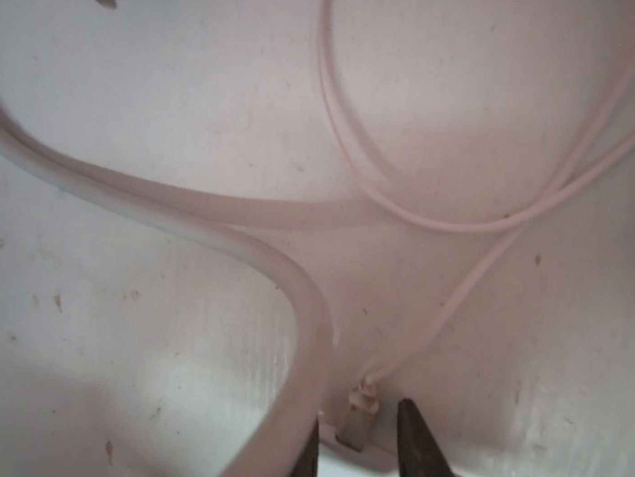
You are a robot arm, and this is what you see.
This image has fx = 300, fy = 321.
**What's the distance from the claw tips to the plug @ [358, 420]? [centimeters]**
0.3 cm.

